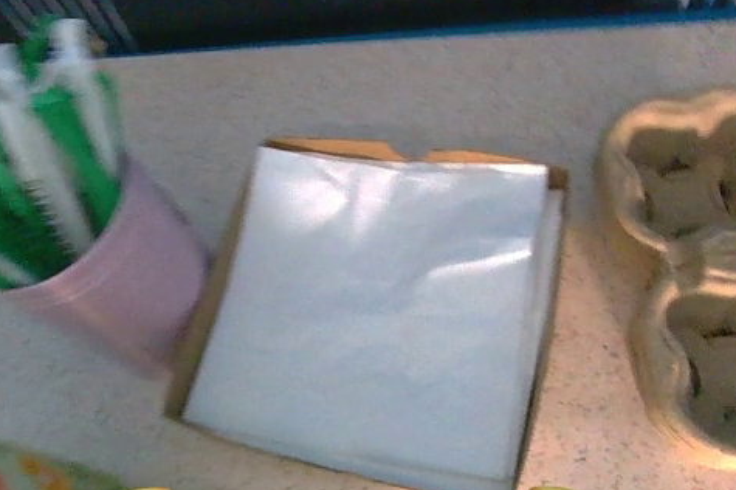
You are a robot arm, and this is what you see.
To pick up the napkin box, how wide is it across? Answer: 22.2 cm
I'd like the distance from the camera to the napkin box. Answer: 39.0 cm
